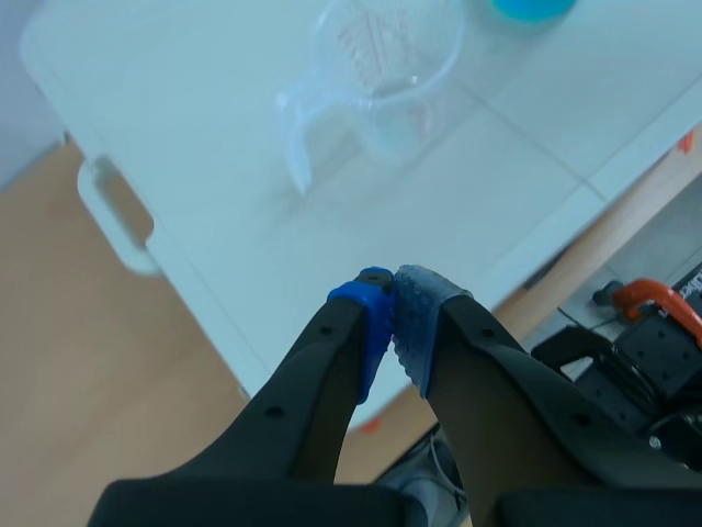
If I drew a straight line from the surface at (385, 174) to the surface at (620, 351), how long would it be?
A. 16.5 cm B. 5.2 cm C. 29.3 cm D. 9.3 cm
C

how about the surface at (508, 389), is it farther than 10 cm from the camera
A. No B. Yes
A

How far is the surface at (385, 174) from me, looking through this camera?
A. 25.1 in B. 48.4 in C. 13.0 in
C

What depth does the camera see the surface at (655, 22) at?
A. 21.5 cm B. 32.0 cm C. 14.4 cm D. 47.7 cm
B

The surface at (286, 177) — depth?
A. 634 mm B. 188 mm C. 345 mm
C

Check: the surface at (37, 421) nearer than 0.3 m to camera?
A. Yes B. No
B

